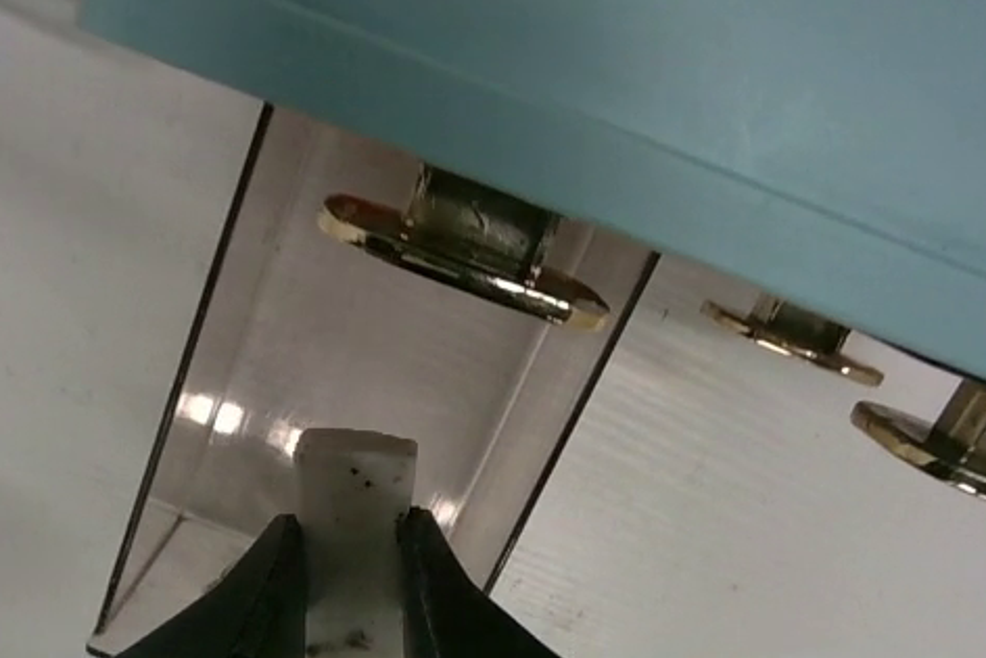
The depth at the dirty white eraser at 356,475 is 14 centimeters.
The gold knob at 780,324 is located 10 centimeters from the end effector's fingertips.
